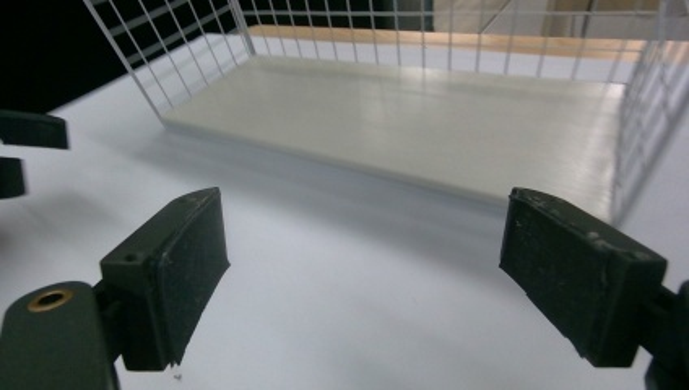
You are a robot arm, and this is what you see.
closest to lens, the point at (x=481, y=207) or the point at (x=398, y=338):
point at (x=398, y=338)
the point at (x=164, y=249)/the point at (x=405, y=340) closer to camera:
point at (x=164, y=249)
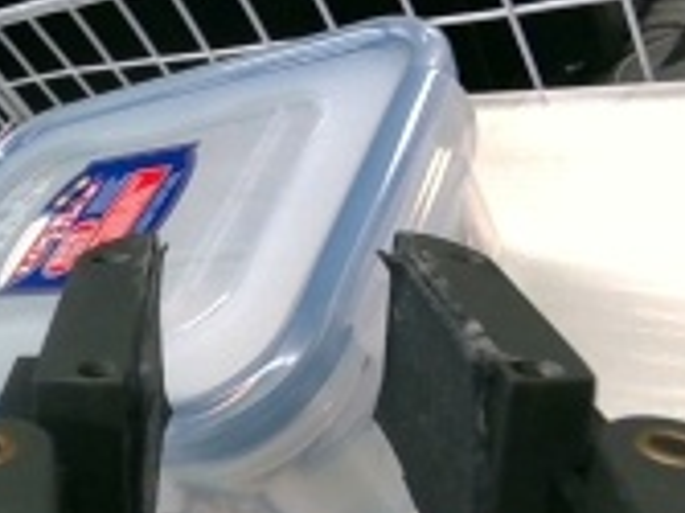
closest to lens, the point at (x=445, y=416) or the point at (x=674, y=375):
point at (x=445, y=416)
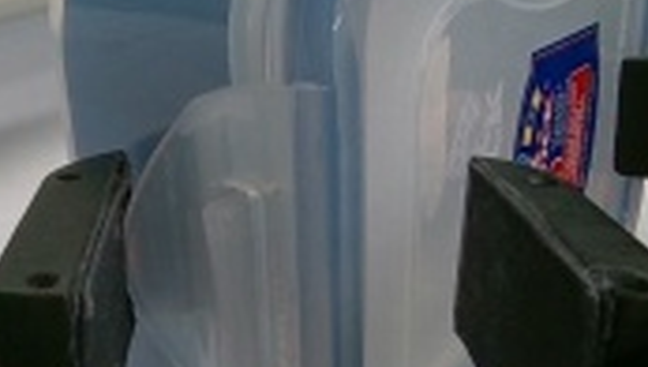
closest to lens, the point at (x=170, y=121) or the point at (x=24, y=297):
point at (x=24, y=297)
